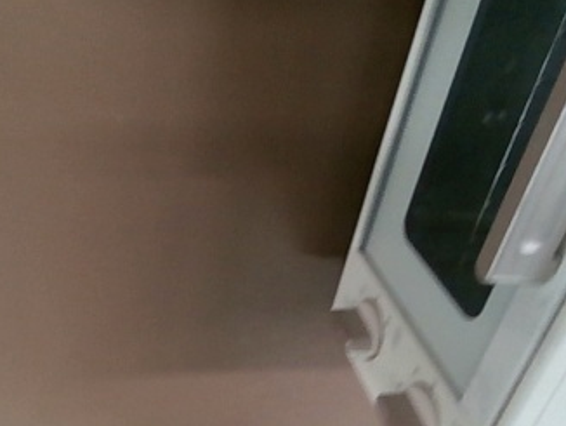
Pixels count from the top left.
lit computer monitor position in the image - lit computer monitor not visible
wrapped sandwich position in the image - not in this picture
